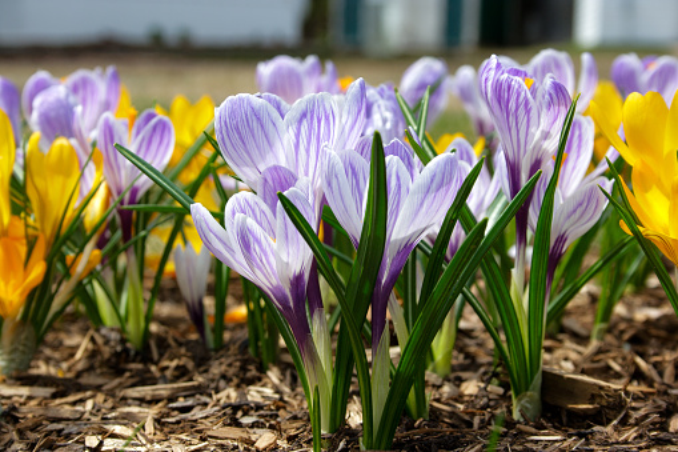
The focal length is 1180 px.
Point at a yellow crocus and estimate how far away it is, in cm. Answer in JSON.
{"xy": [52, 184], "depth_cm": 53.9}
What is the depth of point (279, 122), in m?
0.430
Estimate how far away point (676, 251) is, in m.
0.454
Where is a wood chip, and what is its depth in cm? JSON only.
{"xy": [578, 390], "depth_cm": 51.1}
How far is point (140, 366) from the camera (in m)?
0.599
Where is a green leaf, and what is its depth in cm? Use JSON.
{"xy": [542, 259], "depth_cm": 47.1}
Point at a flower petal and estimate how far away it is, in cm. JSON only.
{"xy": [249, 136], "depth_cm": 42.9}
